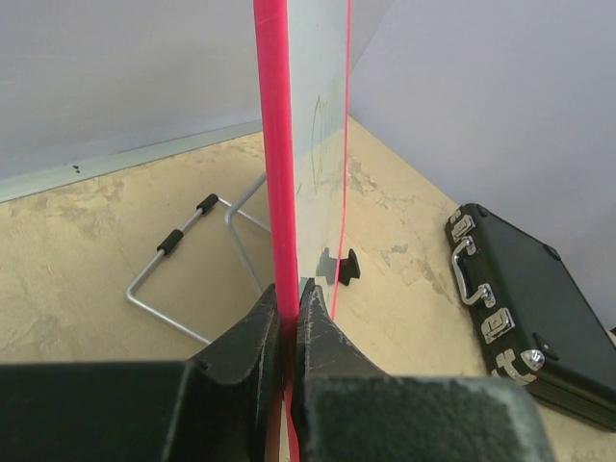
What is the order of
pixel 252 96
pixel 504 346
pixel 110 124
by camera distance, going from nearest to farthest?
pixel 110 124 → pixel 504 346 → pixel 252 96

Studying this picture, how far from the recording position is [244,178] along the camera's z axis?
17.37 inches

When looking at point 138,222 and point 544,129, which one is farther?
point 544,129

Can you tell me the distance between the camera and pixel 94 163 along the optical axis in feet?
1.151

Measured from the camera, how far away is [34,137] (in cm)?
30.7

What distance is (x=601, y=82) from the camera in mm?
603

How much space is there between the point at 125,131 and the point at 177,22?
11.9cm

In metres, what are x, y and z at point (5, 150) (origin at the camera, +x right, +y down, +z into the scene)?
(-0.246, -0.066, 0.295)

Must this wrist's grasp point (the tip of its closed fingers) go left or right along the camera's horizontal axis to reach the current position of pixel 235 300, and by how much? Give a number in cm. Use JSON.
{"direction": "left", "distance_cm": 5.9}

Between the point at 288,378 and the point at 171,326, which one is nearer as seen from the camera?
the point at 288,378

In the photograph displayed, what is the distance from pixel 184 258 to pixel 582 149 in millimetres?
684

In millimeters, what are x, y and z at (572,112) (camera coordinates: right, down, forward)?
(441, -208, 633)

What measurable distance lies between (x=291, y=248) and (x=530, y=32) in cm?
72.4

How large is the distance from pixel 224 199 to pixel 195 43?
157mm

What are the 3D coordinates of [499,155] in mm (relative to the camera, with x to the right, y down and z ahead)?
(352, -150, 710)

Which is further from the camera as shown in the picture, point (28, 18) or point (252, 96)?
point (252, 96)

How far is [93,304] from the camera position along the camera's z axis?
0.256 m

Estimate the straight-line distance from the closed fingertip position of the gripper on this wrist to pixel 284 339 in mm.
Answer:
36

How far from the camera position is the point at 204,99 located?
0.438 m

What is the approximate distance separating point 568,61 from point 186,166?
2.074ft

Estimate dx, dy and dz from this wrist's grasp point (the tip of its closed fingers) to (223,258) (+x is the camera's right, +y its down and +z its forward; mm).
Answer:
(-74, -2, 195)

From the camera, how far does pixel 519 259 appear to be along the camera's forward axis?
0.536m

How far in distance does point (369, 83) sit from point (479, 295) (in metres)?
0.510

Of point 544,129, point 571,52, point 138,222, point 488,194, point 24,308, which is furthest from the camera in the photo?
point 488,194

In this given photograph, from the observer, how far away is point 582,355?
432mm

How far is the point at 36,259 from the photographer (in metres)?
0.257

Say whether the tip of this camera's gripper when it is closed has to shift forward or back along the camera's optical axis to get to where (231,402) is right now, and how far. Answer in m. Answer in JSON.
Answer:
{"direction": "back", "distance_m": 0.091}
